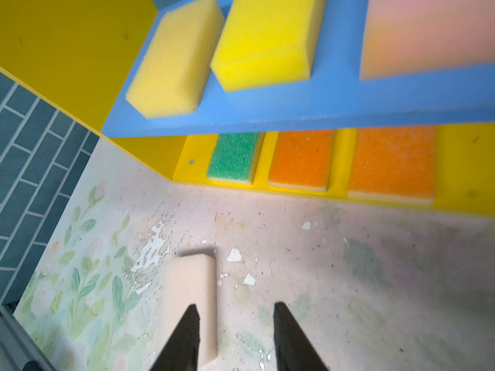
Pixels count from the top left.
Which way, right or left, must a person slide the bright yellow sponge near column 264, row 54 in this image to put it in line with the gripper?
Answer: left
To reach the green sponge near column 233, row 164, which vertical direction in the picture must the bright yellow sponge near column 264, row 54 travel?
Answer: down
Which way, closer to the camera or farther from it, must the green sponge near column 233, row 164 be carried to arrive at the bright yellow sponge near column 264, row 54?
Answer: closer
